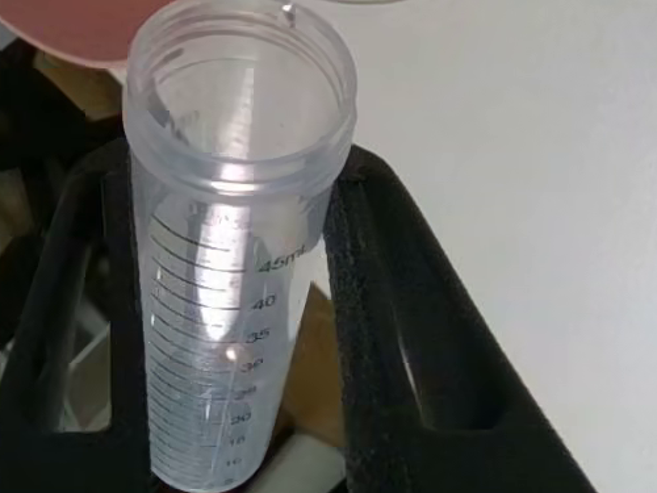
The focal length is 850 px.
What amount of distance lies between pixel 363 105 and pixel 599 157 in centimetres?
8.5

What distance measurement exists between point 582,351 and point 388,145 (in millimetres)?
107

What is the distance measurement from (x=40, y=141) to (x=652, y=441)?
2.932 ft

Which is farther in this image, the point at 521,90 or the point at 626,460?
the point at 626,460

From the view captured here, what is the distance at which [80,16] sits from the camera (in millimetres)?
264

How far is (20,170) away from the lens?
3.535ft

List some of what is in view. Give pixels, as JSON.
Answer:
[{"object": "clear plastic tube", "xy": [235, 258]}]

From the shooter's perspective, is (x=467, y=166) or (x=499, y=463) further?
(x=467, y=166)

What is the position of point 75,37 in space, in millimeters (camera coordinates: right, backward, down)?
(-81, -260, -67)

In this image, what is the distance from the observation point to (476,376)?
8.9cm

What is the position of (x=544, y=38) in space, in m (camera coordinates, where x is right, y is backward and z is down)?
(0.061, -0.260, -0.061)

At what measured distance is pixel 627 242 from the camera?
0.297m

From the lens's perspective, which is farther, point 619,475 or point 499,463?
point 619,475

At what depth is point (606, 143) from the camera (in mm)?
274

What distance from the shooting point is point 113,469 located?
7.5cm

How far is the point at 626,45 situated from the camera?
24.7cm

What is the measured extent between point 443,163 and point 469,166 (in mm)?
11

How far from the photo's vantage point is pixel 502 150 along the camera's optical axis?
299mm
